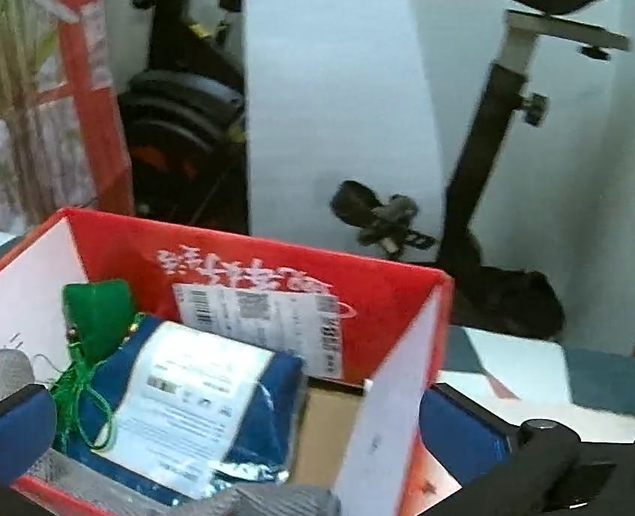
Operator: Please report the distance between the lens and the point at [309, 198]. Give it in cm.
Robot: 91
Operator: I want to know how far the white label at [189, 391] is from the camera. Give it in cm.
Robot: 38
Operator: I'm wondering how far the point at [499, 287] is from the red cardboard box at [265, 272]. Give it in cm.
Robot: 93
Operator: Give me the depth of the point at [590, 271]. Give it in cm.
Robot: 106
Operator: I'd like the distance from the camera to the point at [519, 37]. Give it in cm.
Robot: 76
